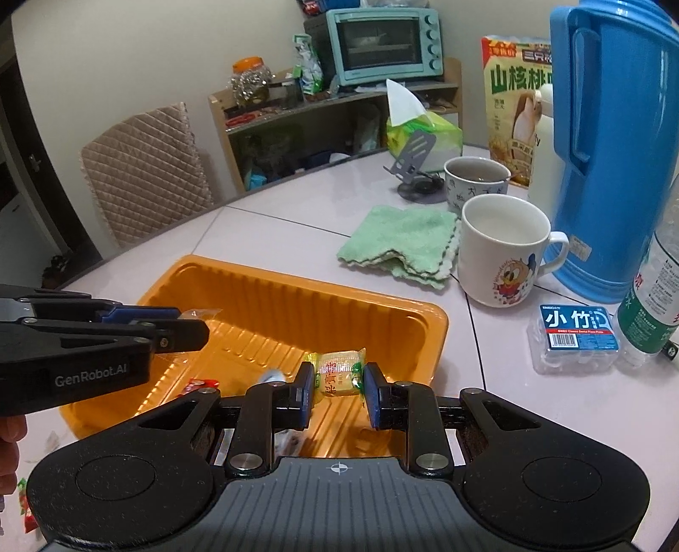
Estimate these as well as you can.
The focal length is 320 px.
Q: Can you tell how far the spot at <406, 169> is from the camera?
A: 16.6 inches.
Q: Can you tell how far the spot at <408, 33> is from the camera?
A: 33.6 inches.
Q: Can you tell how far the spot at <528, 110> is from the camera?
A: 13.5 inches.
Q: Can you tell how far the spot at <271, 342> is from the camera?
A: 11.5 inches.
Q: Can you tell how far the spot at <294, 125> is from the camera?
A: 47.7 inches.
